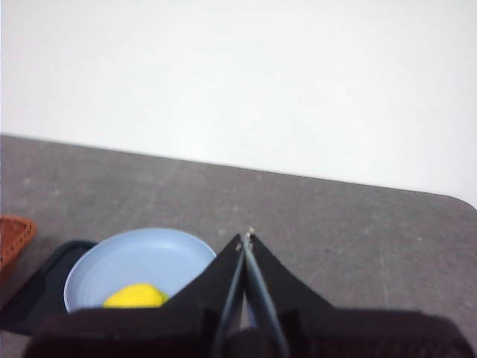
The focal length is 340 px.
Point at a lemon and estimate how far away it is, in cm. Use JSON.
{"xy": [136, 297], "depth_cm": 37.9}
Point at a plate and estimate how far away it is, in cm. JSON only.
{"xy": [142, 261], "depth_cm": 49.4}
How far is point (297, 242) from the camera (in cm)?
59.1
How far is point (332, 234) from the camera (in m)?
0.622
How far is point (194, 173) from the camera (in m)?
0.776
